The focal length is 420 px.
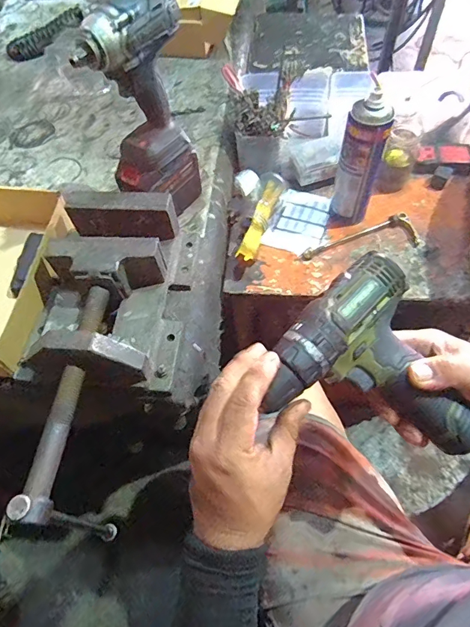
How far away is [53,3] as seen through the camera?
3.500 feet

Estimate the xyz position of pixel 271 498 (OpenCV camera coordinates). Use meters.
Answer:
(0.029, 0.144, 0.328)

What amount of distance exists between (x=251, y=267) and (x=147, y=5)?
381 millimetres

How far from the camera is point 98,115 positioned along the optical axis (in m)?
0.824

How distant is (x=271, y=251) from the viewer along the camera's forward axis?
721 millimetres

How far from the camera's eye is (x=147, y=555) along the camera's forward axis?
952 millimetres

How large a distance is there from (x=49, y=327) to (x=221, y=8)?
734 mm

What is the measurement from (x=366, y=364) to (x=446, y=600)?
0.224 m

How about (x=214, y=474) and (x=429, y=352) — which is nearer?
(x=214, y=474)

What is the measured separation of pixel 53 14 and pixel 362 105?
2.975 ft

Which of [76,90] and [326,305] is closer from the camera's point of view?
[326,305]

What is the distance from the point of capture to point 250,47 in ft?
3.297

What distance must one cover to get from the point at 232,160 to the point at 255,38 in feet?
1.506

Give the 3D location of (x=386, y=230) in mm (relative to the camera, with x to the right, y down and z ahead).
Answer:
(262, -144, 729)

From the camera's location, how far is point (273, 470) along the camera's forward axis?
333mm

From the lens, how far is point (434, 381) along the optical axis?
13.72 inches

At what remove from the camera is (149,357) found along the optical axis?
52.2 centimetres

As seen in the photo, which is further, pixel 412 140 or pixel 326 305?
pixel 412 140

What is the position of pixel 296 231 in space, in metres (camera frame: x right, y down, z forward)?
(0.109, -0.145, 0.744)

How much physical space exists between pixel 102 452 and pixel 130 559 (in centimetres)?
24.6

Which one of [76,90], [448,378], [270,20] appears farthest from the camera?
[270,20]

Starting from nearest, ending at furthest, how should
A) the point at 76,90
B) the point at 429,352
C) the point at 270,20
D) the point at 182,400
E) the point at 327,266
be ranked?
1. the point at 429,352
2. the point at 182,400
3. the point at 327,266
4. the point at 76,90
5. the point at 270,20

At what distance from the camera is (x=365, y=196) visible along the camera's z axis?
0.678 meters
